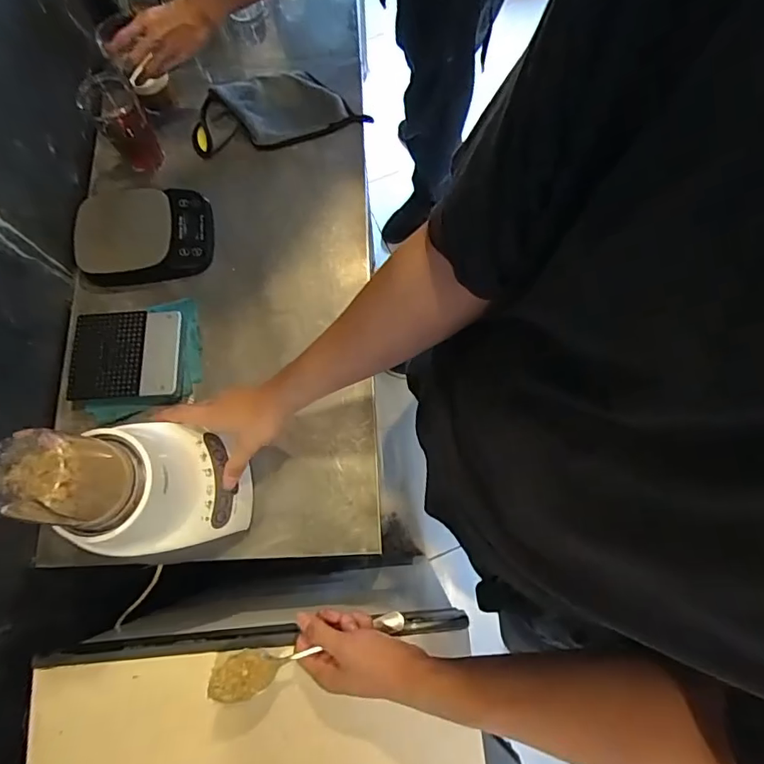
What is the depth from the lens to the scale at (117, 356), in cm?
69.7
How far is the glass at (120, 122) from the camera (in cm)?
76.3
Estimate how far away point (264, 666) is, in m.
0.506
